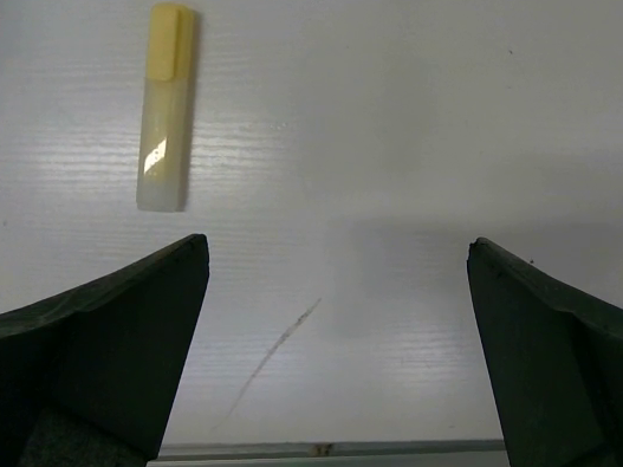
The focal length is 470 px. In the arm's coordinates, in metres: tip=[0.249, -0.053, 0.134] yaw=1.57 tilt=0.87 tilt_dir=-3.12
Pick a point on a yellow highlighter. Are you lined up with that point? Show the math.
Yellow highlighter: at (163, 142)
Where the gripper would land if lowered vertically: (350, 219)
Error right in the image ~ -0.105 m
Error up in the image ~ 0.044 m
Image right, in the arm's axes = (cos(yaw), sin(yaw)) = (cos(1.57), sin(1.57)) = (0.001, 1.000)
Image up, in the arm's axes = (-sin(yaw), cos(yaw)) = (-1.000, 0.001)
Move = error right * image right + error up * image up = -0.105 * (0.001, 1.000) + 0.044 * (-1.000, 0.001) = (-0.044, -0.105) m
Target = tip + move = (0.249, -0.053) + (-0.044, -0.105) = (0.205, -0.158) m
Length of the move = sqrt((-0.044)**2 + (-0.105)**2) = 0.114 m
Lined up (within 0.02 m)? 0.114 >= 0.02, so no
